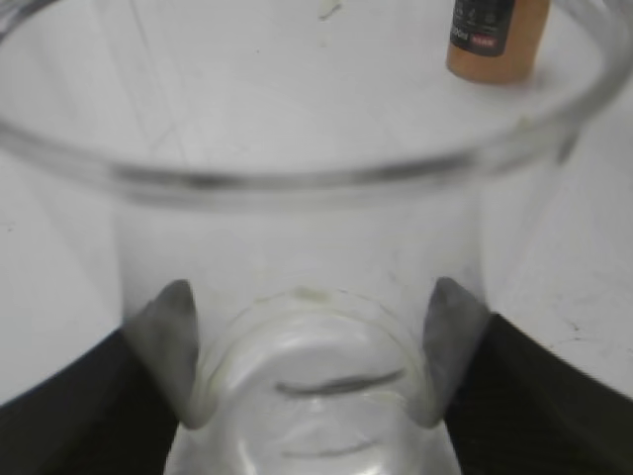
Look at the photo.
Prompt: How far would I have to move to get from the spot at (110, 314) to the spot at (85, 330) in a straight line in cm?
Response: 0.9

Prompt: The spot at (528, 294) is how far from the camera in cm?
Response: 15.3

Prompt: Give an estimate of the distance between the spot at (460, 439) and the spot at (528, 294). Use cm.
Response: 6.6

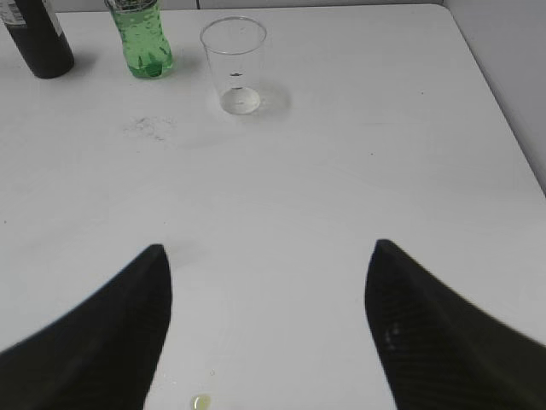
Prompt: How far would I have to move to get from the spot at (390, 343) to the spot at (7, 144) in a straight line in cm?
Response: 51.8

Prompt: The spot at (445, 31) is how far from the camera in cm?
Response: 59.5

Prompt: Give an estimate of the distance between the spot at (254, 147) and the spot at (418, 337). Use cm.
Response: 39.2

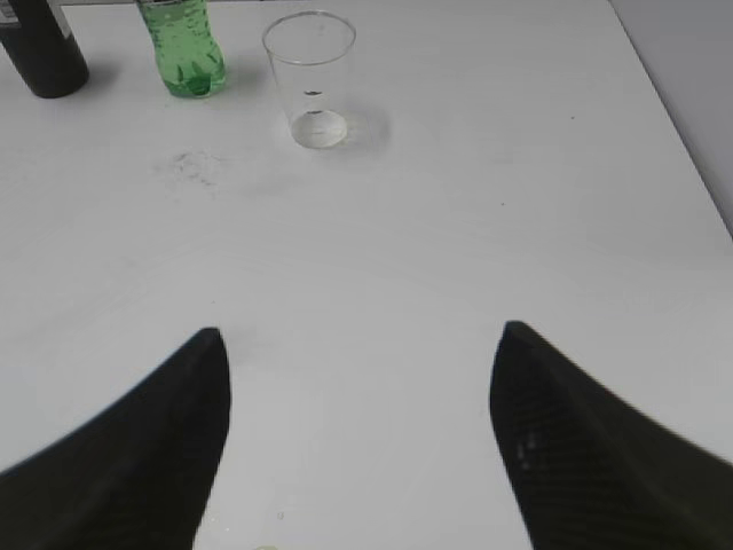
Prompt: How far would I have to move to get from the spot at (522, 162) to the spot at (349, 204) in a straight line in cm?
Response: 15.0

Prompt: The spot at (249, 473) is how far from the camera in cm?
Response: 32.2

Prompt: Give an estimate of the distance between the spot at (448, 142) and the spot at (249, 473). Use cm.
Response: 30.9

